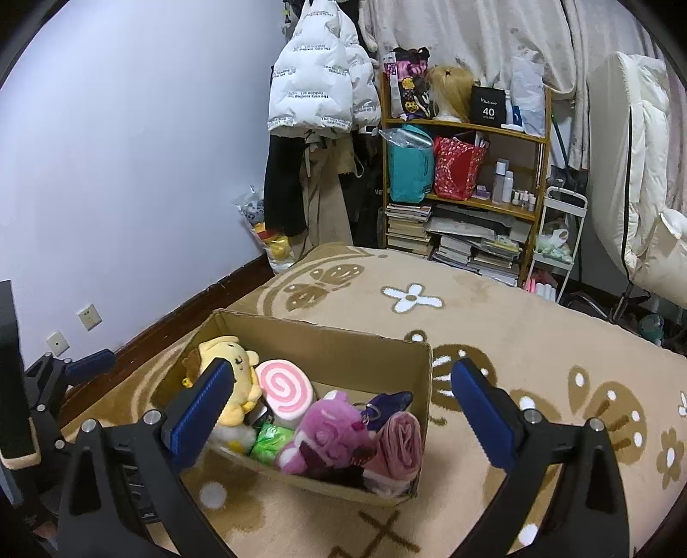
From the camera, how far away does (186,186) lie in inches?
36.46

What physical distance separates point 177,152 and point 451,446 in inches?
48.55

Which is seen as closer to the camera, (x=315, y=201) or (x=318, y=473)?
(x=318, y=473)

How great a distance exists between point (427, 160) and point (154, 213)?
1.12 m

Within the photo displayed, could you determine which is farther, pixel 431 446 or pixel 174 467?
pixel 431 446

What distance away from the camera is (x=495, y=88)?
718 mm

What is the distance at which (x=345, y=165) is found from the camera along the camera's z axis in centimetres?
108.9

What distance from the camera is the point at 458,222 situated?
1.07 meters

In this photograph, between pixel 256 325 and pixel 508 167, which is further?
pixel 508 167

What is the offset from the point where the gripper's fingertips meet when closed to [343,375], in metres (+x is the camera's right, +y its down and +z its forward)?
(0.000, 0.070, 0.170)

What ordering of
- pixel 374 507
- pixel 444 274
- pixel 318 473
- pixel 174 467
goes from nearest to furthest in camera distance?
pixel 174 467 < pixel 318 473 < pixel 374 507 < pixel 444 274

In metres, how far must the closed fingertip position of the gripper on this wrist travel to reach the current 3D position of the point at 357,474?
0.10

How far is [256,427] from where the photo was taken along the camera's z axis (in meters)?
0.25

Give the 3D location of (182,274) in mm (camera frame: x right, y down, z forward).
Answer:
(-725, -47, 1044)

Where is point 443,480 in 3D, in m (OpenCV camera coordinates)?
(0.107, 0.208, 0.209)

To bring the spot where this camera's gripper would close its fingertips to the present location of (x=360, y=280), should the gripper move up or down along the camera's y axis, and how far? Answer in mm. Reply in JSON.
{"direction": "up", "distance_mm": 46}

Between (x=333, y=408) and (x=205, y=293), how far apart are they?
47.35 inches

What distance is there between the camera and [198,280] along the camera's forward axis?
1.13 metres

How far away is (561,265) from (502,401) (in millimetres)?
1100

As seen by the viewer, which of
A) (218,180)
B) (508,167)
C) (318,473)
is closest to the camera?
(318,473)

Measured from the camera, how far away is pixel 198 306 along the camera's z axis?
1143mm

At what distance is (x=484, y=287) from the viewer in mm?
481

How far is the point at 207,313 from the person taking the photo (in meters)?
1.19

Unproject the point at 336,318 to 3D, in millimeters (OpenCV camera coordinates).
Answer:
(-9, 55, 430)

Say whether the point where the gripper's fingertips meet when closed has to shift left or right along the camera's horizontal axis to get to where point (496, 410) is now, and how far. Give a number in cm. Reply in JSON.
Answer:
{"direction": "right", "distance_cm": 4.9}

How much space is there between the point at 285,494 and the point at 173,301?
3.631ft

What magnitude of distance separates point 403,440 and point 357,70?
3.536ft
